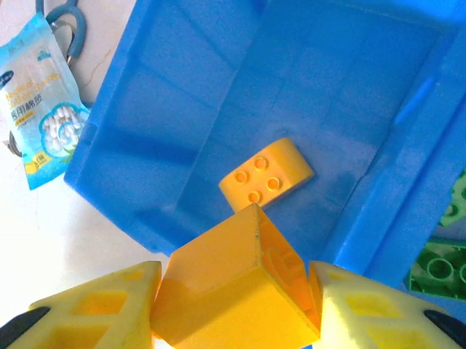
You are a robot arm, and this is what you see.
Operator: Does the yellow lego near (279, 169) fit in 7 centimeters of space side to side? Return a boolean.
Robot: True
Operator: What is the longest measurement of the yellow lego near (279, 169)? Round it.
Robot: Around 6 centimeters
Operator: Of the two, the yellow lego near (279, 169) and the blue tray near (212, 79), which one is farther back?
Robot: The blue tray
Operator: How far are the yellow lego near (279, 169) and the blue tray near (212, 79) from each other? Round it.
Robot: Around 9 centimeters
